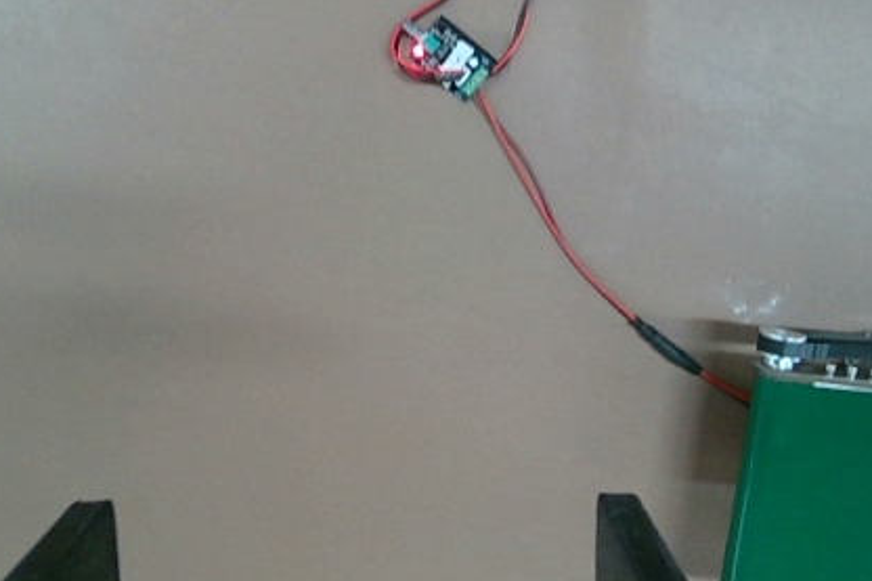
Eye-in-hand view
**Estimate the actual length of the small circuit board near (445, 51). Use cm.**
5.2 centimeters

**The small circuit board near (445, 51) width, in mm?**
35 millimeters

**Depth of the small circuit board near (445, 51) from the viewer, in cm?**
53.4 centimeters

